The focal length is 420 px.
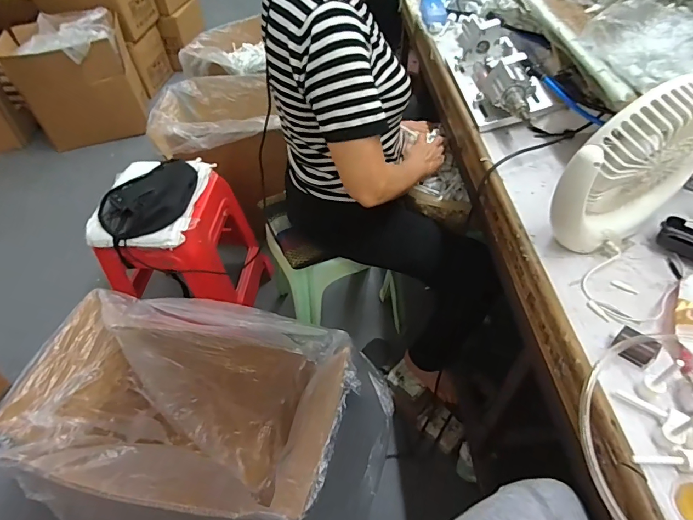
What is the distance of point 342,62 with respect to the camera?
58.9 centimetres

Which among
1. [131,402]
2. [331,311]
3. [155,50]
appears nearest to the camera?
[131,402]

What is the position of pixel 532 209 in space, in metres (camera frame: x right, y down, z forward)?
(0.283, -0.076, 0.636)

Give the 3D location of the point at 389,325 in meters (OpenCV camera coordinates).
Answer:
(0.137, 0.208, 1.326)

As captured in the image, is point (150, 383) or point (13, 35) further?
point (13, 35)

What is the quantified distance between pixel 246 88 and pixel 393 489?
1374 mm

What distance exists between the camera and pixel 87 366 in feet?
2.75

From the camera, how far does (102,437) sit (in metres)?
0.85

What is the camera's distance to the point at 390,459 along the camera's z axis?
1.06 m

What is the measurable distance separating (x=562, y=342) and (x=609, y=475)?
135 millimetres

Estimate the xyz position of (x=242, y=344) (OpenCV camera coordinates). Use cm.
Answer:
(-20.0, 16.3, 80.2)

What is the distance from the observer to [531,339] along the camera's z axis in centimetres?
54.8

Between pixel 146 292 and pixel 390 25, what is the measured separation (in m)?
1.50

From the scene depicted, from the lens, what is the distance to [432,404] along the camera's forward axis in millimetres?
1098

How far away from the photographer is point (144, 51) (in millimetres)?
2323

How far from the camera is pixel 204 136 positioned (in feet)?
4.03

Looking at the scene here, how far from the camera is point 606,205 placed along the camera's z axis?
0.52 meters

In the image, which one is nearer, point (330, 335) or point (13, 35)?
point (330, 335)

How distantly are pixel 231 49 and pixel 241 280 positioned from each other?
1.20m

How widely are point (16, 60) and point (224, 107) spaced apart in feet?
3.35

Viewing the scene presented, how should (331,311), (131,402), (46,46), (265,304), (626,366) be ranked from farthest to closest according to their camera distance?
(46,46) → (265,304) → (331,311) → (131,402) → (626,366)

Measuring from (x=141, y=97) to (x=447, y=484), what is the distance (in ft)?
7.32

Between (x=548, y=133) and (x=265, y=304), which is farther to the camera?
(x=265, y=304)
